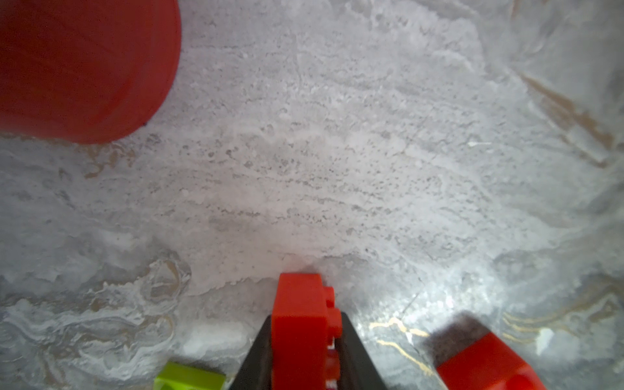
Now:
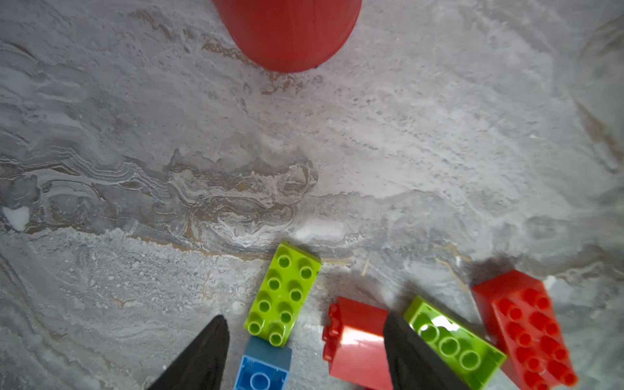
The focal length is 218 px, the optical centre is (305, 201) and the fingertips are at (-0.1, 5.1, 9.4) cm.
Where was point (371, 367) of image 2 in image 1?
out of view
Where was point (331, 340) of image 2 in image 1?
out of view
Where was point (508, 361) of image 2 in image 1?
out of view
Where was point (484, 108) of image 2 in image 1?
[392, 121]
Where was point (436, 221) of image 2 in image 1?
[365, 292]
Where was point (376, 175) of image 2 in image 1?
[268, 250]
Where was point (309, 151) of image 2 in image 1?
[169, 238]
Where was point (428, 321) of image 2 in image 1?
out of view
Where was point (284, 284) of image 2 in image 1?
out of view
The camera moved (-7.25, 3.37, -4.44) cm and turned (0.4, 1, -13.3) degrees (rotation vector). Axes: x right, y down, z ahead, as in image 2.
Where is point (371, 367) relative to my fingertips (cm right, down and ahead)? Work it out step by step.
In image 1: out of view, so can't triangulate
Estimated depth ~ 13.0 cm
Right of the camera ~ 3.9 cm
Down from the camera ~ 9.2 cm
Offset = (right, down, depth) - fingertips = (3.9, 9.2, 13.0) - (-0.1, 5.1, 9.4) = (4.0, 4.1, 3.6) cm
Is that point where the fingertips would close? no
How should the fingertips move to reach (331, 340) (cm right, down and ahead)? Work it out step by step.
In image 1: out of view, so can't triangulate
Estimated depth ~ 13.9 cm
Right of the camera ~ 1.7 cm
Down from the camera ~ 8.3 cm
Offset = (right, down, depth) - fingertips = (1.7, 8.3, 13.9) - (-0.1, 5.1, 9.4) = (1.8, 3.2, 4.5) cm
Is that point where the fingertips would close? no
